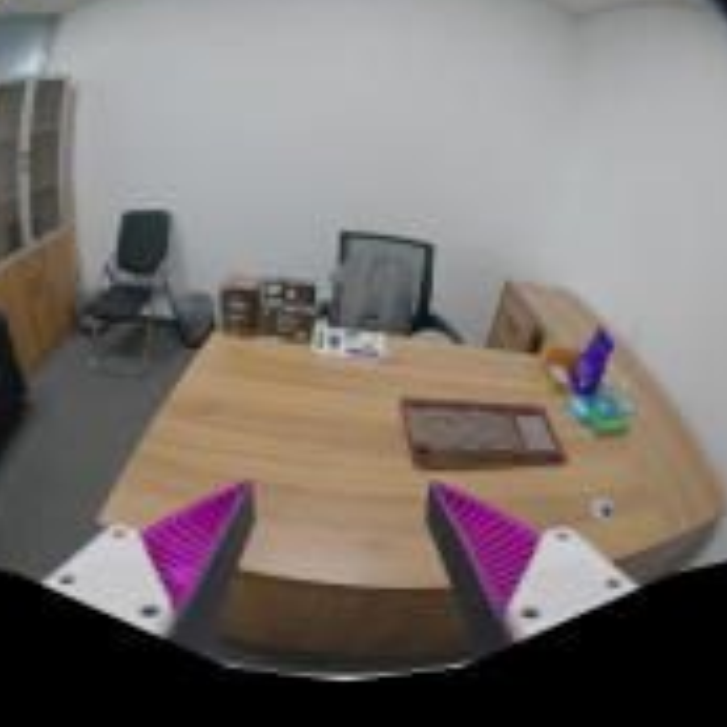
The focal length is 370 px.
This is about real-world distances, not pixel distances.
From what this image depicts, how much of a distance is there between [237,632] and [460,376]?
0.931 m

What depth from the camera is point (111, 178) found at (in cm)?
163.0

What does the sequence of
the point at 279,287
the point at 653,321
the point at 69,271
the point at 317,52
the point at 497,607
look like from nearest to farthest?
the point at 497,607 < the point at 279,287 < the point at 653,321 < the point at 317,52 < the point at 69,271

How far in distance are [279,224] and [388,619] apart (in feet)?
6.206

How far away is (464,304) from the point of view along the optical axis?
2.180 m

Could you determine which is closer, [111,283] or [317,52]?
[317,52]

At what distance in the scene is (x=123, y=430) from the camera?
1457mm

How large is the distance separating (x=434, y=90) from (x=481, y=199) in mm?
666

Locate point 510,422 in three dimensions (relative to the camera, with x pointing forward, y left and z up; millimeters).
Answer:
(784, -335, -135)

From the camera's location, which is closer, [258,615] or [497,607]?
[497,607]

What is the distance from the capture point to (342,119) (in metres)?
1.585

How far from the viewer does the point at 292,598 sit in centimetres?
51.8

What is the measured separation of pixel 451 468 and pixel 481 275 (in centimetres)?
166.2

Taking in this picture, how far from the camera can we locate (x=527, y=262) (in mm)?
2026

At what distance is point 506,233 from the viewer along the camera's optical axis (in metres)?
1.930

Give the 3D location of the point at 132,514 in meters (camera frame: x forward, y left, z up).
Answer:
(0.467, 0.366, -0.249)

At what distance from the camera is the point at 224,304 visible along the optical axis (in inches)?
34.86

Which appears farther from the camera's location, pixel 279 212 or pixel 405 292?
pixel 279 212

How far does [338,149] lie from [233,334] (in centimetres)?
129.1

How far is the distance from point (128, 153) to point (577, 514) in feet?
8.395

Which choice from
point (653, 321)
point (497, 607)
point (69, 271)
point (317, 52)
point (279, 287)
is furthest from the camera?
point (69, 271)

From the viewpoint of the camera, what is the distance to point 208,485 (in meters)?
0.555

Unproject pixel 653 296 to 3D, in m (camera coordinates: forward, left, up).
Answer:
(1.165, -1.238, 0.264)
